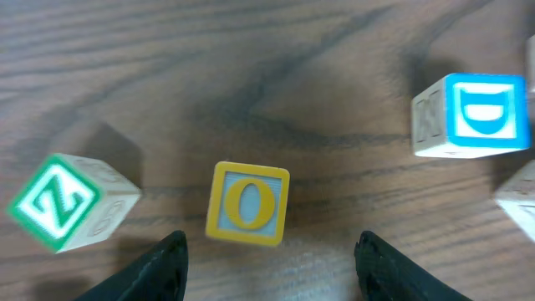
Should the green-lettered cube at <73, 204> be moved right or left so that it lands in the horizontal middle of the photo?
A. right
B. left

A. right

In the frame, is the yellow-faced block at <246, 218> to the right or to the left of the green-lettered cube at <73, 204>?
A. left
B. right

B. right

